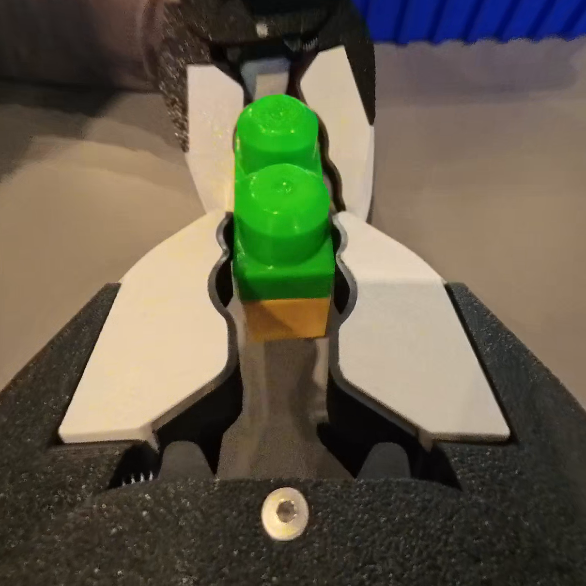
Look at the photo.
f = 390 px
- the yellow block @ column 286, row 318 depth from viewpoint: 5.5 inches.
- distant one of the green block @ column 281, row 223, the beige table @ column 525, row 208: The beige table.
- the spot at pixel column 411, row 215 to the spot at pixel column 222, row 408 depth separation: 6.6 inches.
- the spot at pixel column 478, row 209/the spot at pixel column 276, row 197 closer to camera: The spot at pixel column 276, row 197.
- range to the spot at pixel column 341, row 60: 6.9 inches.
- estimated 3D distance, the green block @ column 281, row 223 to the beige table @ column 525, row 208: 8.5 inches.
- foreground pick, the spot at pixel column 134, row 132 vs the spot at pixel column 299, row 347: The spot at pixel column 299, row 347.
